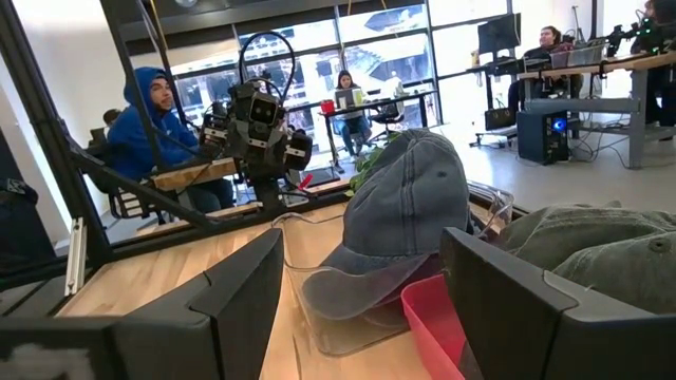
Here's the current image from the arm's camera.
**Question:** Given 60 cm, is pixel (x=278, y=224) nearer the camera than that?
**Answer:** No.

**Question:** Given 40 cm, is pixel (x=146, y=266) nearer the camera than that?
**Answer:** No.

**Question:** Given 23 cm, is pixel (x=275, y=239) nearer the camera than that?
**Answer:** Yes.

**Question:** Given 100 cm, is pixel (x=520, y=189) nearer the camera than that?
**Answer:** No.

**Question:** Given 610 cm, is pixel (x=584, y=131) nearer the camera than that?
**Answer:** Yes.

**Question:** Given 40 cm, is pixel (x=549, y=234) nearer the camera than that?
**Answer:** Yes.

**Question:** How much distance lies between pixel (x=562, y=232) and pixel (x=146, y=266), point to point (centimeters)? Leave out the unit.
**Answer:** 67.8

